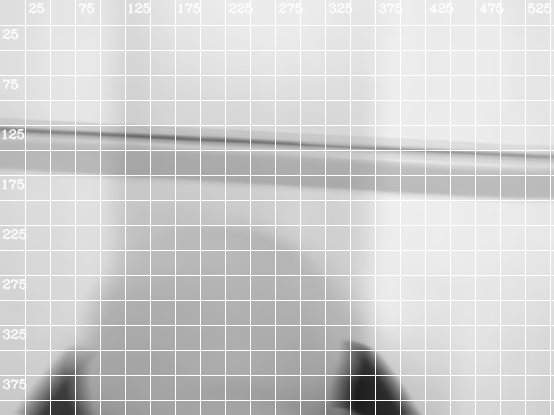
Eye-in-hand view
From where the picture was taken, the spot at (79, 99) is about 0.113 meters away.
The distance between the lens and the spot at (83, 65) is 0.113 meters.
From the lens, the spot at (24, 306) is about 0.114 meters away.
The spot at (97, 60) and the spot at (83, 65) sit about 0.004 meters from each other.
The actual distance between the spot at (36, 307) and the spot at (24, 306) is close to 0.003 meters.
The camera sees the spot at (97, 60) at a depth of 0.113 meters.
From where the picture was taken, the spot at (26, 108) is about 0.113 meters away.
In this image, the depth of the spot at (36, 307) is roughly 0.114 meters.
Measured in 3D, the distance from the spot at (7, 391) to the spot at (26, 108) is 0.080 meters.
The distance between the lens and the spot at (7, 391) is 0.111 meters.
